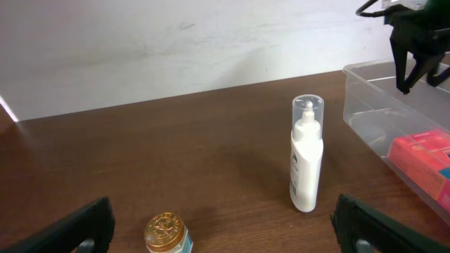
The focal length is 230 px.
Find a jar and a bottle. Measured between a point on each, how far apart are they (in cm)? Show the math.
Jar: at (166, 232), depth ≈ 22.0 cm
Bottle: at (306, 143), depth ≈ 22.5 cm
Gap in the image plane ≈ 16.3 cm
Depth gap = 22.5 - 22.0 = 0.5 cm
Distance = sqrt(gap in the image plane^2 + depth gap^2) = sqrt(16.3^2 + 0.5^2) = 16.3 cm
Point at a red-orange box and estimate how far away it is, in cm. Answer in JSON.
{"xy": [419, 151], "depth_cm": 26.2}
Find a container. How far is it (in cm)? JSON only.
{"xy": [388, 115], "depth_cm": 30.0}
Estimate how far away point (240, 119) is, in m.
0.477
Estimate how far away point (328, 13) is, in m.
0.547
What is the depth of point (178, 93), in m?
0.629
